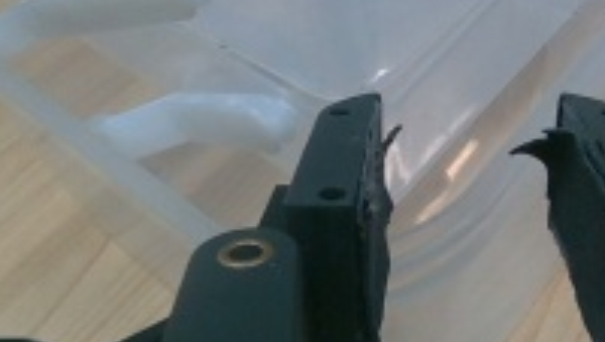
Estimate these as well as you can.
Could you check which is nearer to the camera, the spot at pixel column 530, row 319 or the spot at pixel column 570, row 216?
the spot at pixel column 570, row 216
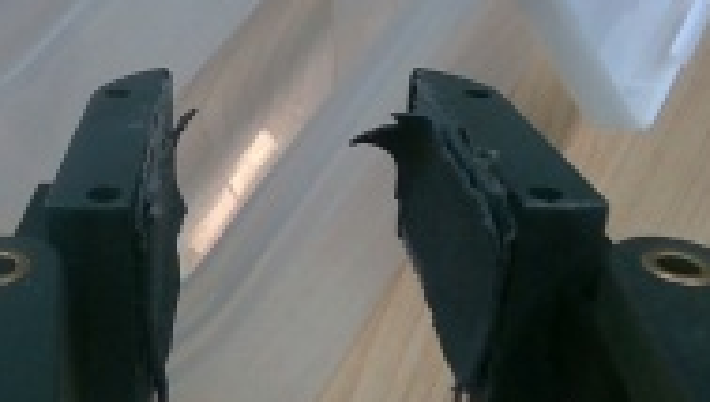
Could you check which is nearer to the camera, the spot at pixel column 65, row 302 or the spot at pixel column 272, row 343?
the spot at pixel column 65, row 302
